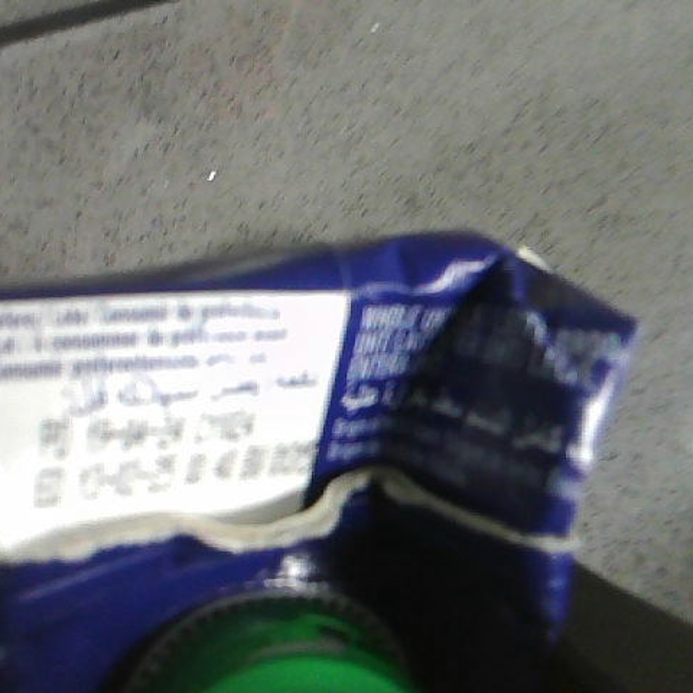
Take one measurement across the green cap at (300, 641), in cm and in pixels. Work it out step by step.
Real span ≈ 2.4 cm
Opposite edges: (156, 641), (393, 641)
Span in the image = 393 − 156 = 237 px
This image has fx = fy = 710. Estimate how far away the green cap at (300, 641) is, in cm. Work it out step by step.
Distance = focal length × real span ÷ span in the image = 710 × 2.4 ÷ 237 = 7.2 cm
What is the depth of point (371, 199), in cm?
38.9
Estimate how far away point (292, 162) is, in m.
0.384
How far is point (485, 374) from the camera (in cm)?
7.1
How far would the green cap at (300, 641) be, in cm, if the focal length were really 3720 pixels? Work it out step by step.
Distance = focal length × real span ÷ span in the image = 3720 × 2.4 ÷ 237 = 37.7 cm
